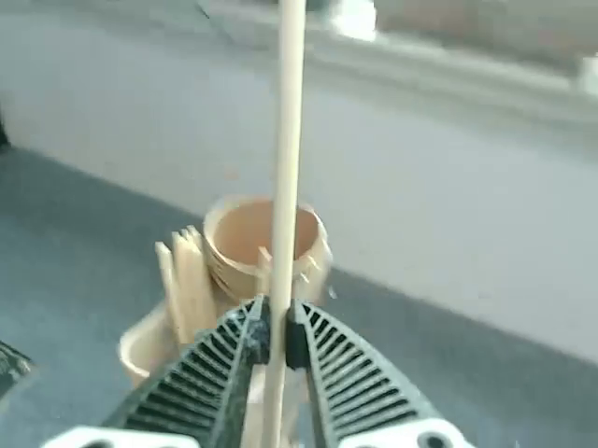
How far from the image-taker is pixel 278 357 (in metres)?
0.125

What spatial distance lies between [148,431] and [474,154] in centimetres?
41.1

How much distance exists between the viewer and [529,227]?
0.441 metres

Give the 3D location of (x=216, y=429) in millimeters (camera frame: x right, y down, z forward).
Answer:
(-17, 39, 80)

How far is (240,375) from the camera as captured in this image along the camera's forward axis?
98 mm

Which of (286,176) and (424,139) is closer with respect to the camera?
(286,176)

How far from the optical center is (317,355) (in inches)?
3.95

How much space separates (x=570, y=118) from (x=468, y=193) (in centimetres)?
11.5

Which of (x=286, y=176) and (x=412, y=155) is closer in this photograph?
(x=286, y=176)

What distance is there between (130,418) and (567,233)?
0.459 metres

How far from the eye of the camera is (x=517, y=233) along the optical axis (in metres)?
0.451

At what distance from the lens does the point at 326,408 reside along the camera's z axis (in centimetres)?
8.5

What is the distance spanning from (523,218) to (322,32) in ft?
0.917

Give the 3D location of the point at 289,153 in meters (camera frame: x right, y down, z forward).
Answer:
(-0.005, -0.019, 0.114)

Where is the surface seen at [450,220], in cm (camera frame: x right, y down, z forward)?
(16.1, -0.4, 47.4)

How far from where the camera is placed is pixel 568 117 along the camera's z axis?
372 mm

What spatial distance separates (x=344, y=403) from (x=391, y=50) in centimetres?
38.1

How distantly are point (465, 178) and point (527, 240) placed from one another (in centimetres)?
9.5

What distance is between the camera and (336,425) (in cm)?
8.1

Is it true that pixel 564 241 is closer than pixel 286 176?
No

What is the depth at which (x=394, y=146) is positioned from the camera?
451 mm
